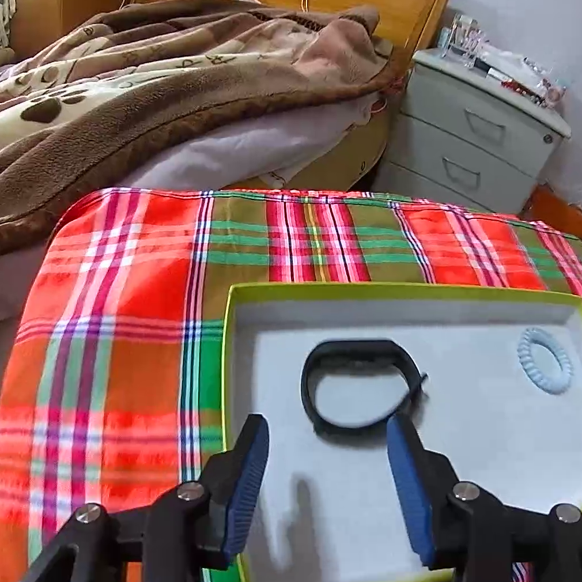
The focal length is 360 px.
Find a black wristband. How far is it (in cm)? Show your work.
Pixel: (361, 355)
Endpoints: (363, 339), (363, 435)
Apparent span = 435 - 339 = 96 px
True span: about 5.0 cm
Depth = focal length * true span / apparent span = 360 * 5.0 / 96 = 18.8 cm
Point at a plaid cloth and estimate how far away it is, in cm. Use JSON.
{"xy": [108, 412], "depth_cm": 15.2}
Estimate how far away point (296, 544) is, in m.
0.140
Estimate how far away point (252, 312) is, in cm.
19.1
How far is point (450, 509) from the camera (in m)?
0.073
